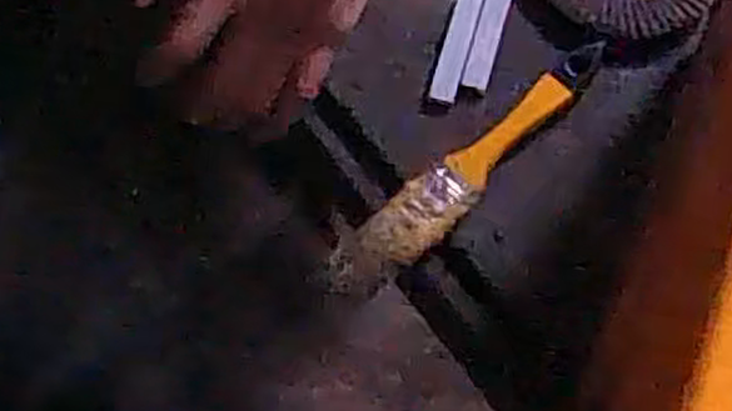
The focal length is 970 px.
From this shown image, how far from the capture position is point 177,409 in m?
0.67

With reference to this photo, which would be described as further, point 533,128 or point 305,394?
point 305,394

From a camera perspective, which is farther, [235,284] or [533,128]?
[235,284]

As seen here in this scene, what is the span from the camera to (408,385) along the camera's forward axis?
0.70 m

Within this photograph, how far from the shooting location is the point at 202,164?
696 mm

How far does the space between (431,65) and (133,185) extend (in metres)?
0.29

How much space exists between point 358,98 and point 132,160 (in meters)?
0.27

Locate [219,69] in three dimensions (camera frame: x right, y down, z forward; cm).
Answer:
(-6.6, -6.2, 43.9)

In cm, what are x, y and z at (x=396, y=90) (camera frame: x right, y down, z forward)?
(1.4, -5.5, 46.0)

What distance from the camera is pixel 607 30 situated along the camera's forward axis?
1.513 feet

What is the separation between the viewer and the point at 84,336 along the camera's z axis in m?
0.65

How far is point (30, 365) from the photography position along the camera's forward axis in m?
0.62

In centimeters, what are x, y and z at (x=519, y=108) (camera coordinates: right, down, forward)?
(7.2, -4.5, 44.5)

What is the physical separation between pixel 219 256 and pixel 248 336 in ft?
0.20

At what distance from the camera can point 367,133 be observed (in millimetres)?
453

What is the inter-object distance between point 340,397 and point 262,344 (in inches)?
2.64

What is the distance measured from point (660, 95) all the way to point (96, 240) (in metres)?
0.39

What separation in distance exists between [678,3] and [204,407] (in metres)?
0.41

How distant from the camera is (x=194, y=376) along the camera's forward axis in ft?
2.23

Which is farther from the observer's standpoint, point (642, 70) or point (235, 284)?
point (235, 284)

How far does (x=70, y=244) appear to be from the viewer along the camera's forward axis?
2.113 feet
